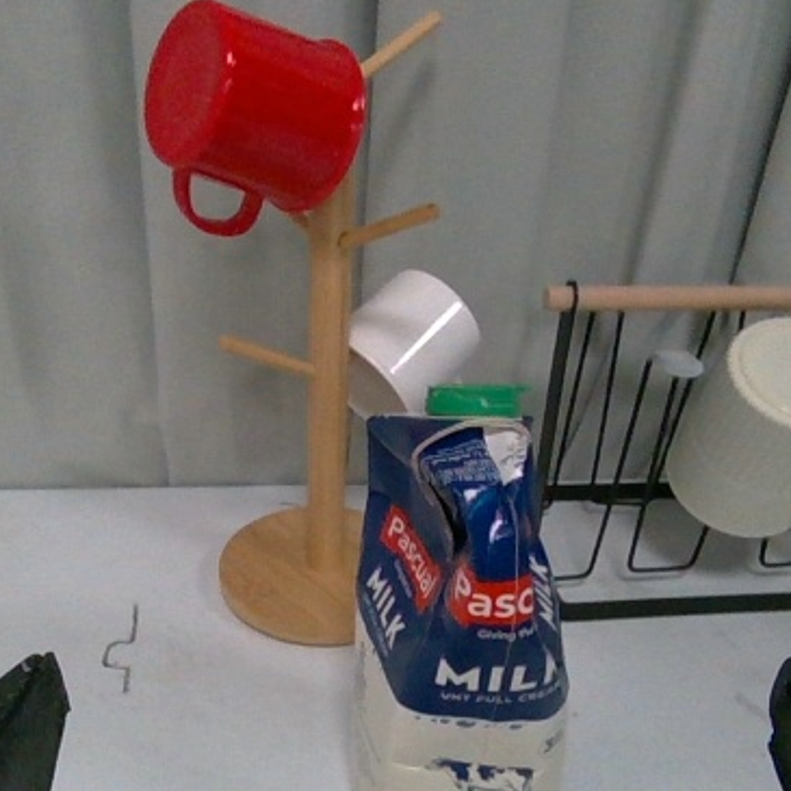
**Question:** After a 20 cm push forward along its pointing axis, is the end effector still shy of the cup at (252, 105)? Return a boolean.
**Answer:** true

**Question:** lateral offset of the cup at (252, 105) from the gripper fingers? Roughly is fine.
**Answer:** From here, 4 cm left.

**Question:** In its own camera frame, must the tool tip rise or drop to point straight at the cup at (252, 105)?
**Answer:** Up.

